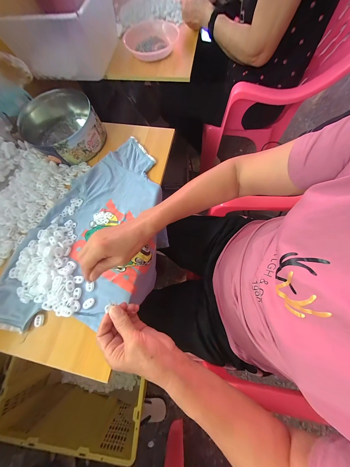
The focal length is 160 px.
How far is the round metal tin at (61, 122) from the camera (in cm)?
42.4
